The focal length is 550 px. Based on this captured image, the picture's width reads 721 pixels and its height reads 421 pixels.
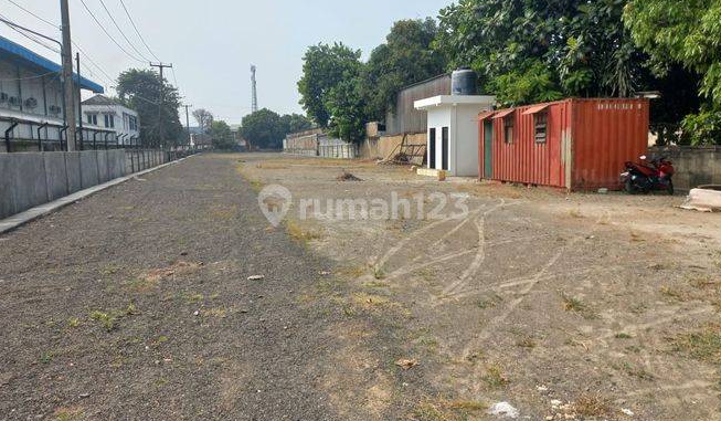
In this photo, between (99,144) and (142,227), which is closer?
(142,227)

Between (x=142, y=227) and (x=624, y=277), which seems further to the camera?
(x=142, y=227)

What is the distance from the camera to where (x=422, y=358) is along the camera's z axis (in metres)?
4.05

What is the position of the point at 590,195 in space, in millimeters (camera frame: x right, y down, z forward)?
(6100, -411, 14567)

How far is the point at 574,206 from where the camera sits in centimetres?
1248

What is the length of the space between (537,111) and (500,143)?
3177mm

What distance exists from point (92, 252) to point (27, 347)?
4.09 m

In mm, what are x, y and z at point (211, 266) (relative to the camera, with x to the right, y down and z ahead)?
(-1925, 727, 7122)

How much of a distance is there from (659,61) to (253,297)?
13.8 metres

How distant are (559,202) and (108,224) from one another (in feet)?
33.0

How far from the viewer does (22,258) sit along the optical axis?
25.8 ft

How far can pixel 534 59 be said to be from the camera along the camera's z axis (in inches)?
769

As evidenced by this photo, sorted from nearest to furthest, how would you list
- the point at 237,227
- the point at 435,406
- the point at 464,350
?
the point at 435,406
the point at 464,350
the point at 237,227

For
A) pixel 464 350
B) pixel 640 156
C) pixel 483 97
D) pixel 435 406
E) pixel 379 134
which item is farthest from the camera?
pixel 379 134

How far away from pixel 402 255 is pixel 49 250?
5.39m

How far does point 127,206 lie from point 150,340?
11.0 m

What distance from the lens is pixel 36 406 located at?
3369mm

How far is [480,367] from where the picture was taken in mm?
3883

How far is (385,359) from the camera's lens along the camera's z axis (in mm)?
4040

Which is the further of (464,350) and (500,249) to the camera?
(500,249)

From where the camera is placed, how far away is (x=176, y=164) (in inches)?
1829

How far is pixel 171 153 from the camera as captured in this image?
55.5 m

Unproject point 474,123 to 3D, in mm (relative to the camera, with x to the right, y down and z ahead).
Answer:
(4921, -3773, 23723)
